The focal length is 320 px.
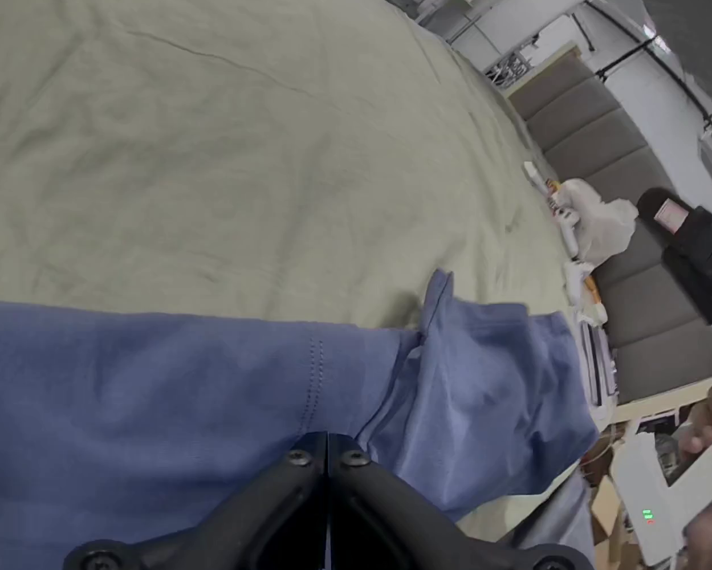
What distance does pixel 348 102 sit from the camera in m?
0.253

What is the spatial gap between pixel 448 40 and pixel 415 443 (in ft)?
12.819

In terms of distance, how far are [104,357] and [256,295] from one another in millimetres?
69

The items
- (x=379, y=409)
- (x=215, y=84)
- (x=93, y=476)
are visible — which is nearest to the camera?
(x=93, y=476)

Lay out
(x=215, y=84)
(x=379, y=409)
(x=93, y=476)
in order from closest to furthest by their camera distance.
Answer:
(x=93, y=476) → (x=379, y=409) → (x=215, y=84)

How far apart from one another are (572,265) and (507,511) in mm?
489

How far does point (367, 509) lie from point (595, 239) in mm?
798

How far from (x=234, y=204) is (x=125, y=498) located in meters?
0.134

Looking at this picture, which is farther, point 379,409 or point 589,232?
point 589,232

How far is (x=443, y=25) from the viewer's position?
2.890 m

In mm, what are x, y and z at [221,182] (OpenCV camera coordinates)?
(-66, -51, 146)

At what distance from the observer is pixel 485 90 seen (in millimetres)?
762

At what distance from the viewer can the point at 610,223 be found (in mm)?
589

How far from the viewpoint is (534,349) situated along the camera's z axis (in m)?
0.184

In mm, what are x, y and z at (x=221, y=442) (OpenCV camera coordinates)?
(-46, 54, 96)

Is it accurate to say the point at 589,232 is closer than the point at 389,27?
No

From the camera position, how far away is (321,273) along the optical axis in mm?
165

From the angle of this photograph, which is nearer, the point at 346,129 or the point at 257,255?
the point at 257,255

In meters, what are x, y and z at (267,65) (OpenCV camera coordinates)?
(-0.065, -0.171, 0.207)

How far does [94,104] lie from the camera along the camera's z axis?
0.368 feet

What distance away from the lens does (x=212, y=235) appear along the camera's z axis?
134 millimetres

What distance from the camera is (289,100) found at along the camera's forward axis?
0.205 m

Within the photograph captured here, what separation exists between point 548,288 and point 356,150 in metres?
0.352
